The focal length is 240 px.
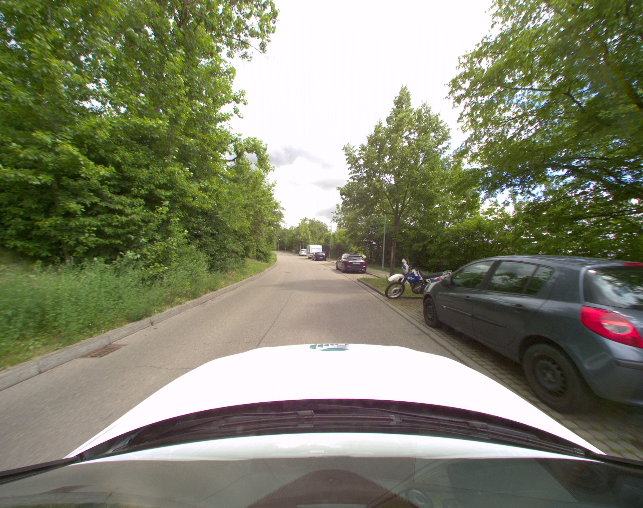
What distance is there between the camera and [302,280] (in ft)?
45.1

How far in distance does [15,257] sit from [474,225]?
58.9 ft

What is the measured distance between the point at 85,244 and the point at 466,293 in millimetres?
7962

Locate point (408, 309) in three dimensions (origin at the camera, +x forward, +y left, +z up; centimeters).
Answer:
(635, -218, -149)

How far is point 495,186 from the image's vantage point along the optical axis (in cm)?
742

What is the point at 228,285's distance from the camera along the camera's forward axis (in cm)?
997

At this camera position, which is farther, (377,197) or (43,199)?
(377,197)

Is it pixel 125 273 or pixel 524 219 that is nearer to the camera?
pixel 125 273

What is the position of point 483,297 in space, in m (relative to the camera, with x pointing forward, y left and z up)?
(3.31, -2.16, -0.60)

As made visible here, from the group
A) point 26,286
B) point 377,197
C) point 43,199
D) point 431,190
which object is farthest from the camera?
point 377,197

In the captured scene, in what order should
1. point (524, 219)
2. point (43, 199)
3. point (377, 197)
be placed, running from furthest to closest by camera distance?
1. point (377, 197)
2. point (524, 219)
3. point (43, 199)

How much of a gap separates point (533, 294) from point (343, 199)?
361 inches

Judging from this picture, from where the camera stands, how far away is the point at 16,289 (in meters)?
3.49

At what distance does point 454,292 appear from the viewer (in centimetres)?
405

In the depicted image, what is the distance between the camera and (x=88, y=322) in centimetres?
391

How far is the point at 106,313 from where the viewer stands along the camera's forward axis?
14.5 feet

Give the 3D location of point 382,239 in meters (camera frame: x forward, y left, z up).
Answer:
(24.67, -5.82, 1.29)

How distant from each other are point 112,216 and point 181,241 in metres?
1.62

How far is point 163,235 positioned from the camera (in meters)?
6.78

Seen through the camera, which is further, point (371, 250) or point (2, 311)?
point (371, 250)

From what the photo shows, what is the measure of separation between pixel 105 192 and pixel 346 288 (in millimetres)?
8137

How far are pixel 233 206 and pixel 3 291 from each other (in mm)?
7212

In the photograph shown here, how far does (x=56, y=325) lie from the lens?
12.6ft
